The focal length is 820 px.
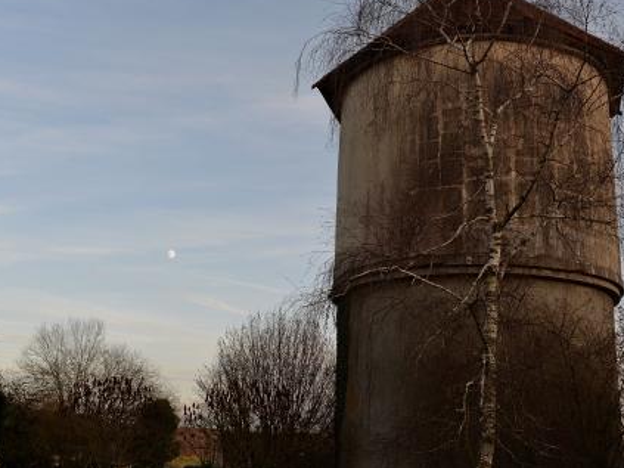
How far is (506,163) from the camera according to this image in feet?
43.6

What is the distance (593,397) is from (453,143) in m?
4.69

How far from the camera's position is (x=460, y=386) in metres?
12.5

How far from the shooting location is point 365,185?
15153 millimetres

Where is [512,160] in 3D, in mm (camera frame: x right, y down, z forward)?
(3274, -1204, 13274)

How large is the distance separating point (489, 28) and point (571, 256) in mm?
4434

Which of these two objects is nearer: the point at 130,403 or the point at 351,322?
the point at 351,322

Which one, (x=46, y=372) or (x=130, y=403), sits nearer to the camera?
(x=130, y=403)

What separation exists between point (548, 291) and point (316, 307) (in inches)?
176

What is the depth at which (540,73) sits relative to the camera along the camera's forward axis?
10265 mm

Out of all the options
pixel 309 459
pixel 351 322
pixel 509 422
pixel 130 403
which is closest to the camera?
pixel 509 422

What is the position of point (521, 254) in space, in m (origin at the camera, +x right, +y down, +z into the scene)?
(3.41, 0.34, 13.23)

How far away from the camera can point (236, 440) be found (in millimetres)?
18251

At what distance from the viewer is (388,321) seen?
1448cm

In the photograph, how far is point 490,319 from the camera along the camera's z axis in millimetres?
9721

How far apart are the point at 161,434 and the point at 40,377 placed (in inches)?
977

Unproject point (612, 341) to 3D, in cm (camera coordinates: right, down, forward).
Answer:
(486, 174, 1305)

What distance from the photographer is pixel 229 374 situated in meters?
20.8

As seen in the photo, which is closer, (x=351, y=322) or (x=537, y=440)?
(x=537, y=440)

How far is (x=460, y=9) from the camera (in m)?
11.2

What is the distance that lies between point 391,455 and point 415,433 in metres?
0.86

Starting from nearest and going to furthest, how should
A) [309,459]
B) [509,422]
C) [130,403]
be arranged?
1. [509,422]
2. [309,459]
3. [130,403]

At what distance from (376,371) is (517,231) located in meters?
4.39
